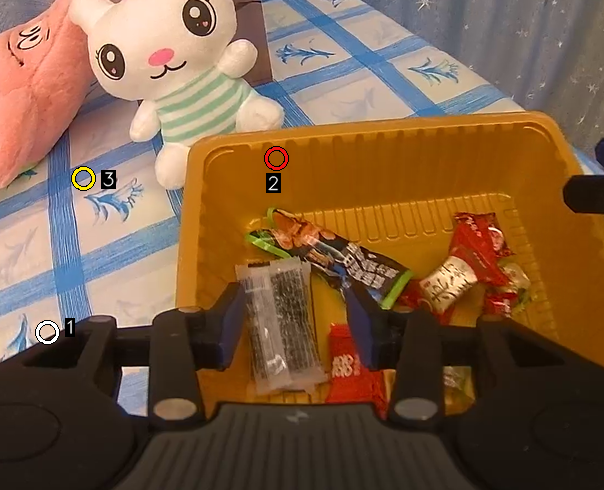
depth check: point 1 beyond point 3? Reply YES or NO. NO
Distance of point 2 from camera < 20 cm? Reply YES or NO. NO
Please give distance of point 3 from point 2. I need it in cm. 20.7 cm
